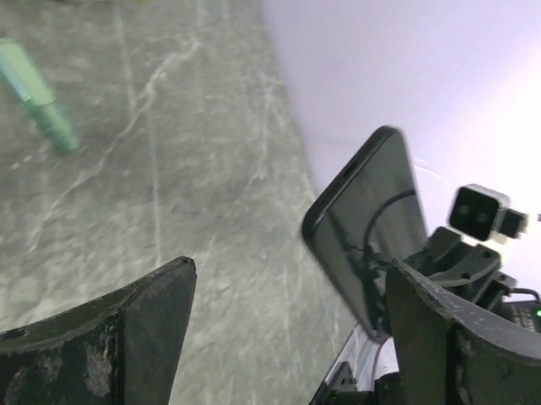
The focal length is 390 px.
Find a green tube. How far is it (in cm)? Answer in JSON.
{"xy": [9, 58], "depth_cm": 27.1}
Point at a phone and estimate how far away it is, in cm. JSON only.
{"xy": [363, 229], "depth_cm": 19.0}
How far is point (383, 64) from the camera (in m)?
0.719
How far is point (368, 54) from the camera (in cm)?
72.6
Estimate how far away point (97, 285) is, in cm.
30.2
